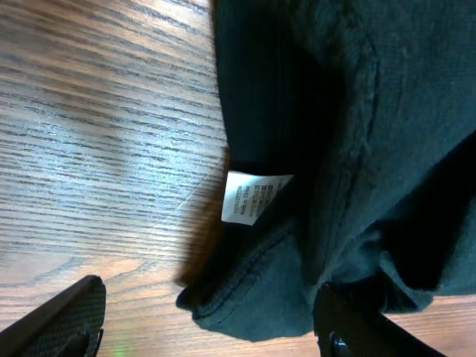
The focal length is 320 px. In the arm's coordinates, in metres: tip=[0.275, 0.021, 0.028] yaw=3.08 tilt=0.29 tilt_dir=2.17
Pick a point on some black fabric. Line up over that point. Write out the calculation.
Black fabric: at (375, 94)
Where the gripper would land: (191, 201)
Gap right in the image: about 0.046 m
Gap up in the image: about 0.051 m
Image right, in the arm's axes = (cos(yaw), sin(yaw)) = (cos(3.08), sin(3.08)) = (-0.998, 0.062)
Image up, in the arm's axes = (-sin(yaw), cos(yaw)) = (-0.062, -0.998)
Move = gap right * image right + gap up * image up = 0.046 * (-0.998, 0.062) + 0.051 * (-0.062, -0.998) = (-0.049, -0.048) m
New position = tip + move = (0.275, 0.021) + (-0.049, -0.048) = (0.226, -0.027) m
Distance to move = sqrt((-0.049)^2 + (-0.048)^2) = 0.069 m
Lined up to begin with (within 0.02 m)? 0.069 >= 0.02, so no
